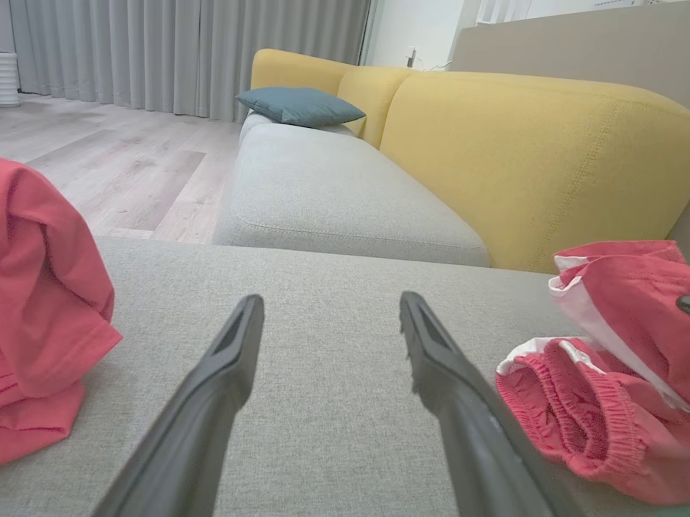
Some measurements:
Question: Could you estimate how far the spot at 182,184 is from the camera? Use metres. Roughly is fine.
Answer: around 1.66 m

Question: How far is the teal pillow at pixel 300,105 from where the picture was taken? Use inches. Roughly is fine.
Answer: around 64 in

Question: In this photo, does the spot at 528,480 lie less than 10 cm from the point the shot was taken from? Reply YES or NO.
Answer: YES

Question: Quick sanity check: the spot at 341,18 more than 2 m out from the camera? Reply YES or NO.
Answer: YES

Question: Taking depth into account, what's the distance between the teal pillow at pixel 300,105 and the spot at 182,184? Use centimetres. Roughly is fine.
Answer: around 67 cm

